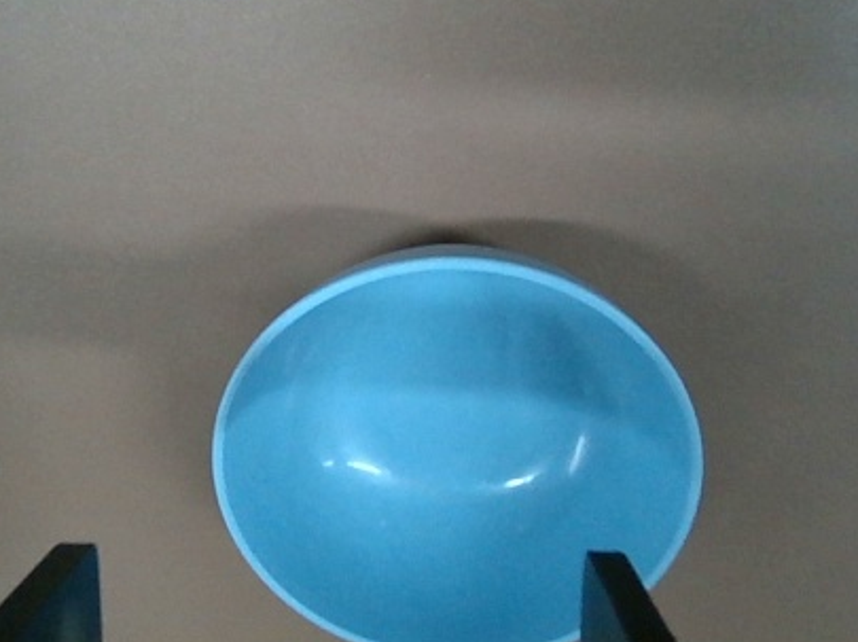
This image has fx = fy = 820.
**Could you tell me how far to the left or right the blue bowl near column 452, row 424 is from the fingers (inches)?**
1.2in right

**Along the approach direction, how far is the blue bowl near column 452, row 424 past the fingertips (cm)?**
11.8cm

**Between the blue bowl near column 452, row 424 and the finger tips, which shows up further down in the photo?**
the finger tips

